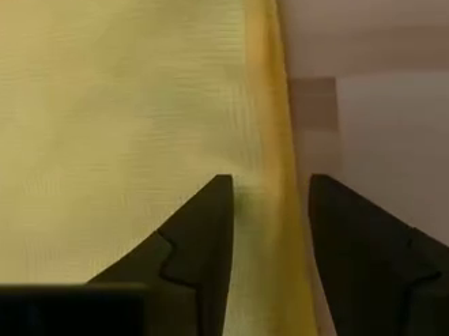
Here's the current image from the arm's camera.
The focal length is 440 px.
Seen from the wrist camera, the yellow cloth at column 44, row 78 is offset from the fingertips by 7.1 cm to the left.
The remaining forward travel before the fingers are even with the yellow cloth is 3.8 cm.
